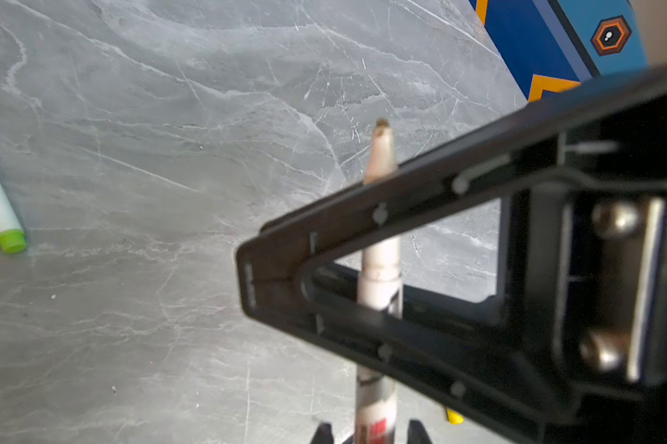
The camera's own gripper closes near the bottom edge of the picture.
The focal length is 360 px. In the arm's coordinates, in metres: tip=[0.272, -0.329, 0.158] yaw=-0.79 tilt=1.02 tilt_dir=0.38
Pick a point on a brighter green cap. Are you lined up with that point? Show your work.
Brighter green cap: at (13, 238)
Where the gripper would land if it went straight down: (373, 440)
Gap right in the image: about -0.120 m
Gap up in the image: about 0.078 m
Image right, in the arm's axes = (cos(yaw), sin(yaw)) = (cos(-0.79), sin(-0.79)) = (0.704, -0.710)
Image up, in the arm's axes = (-sin(yaw), cos(yaw)) = (0.710, 0.704)
Move = gap right * image right + gap up * image up = -0.120 * (0.704, -0.710) + 0.078 * (0.710, 0.704) = (-0.029, 0.140) m
Target = tip + move = (0.272, -0.329) + (-0.029, 0.140) = (0.243, -0.189) m
Distance to move = sqrt((-0.029)^2 + 0.140^2) = 0.143 m
Lined up (within 0.02 m)? 0.143 >= 0.02, so no
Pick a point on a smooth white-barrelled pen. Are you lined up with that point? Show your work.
Smooth white-barrelled pen: at (379, 287)
Where the gripper would land if it went straight down: (373, 440)
Gap right in the image: about -0.015 m
Gap up in the image: about 0.030 m
Image right, in the arm's axes = (cos(yaw), sin(yaw)) = (cos(-0.79), sin(-0.79)) = (0.704, -0.710)
Image up, in the arm's axes = (-sin(yaw), cos(yaw)) = (0.710, 0.704)
Move = gap right * image right + gap up * image up = -0.015 * (0.704, -0.710) + 0.030 * (0.710, 0.704) = (0.011, 0.032) m
Target = tip + move = (0.272, -0.329) + (0.011, 0.032) = (0.283, -0.297) m
Distance to move = sqrt(0.011^2 + 0.032^2) = 0.034 m
Lined up (within 0.02 m)? 0.034 >= 0.02, so no
